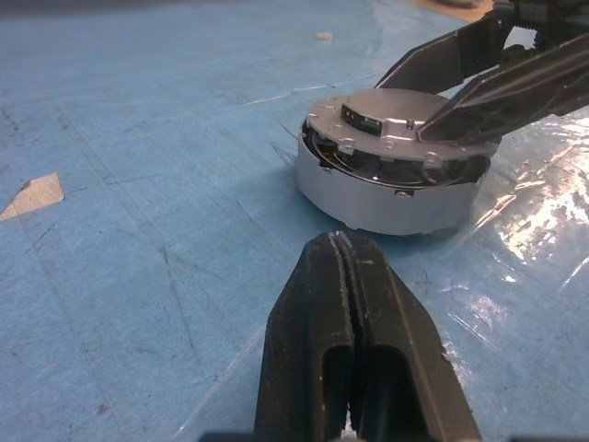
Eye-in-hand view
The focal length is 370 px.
The breadth of the round grey metal disc assembly is about 0.081 meters.
The round grey metal disc assembly is at a depth of 0.150 meters.
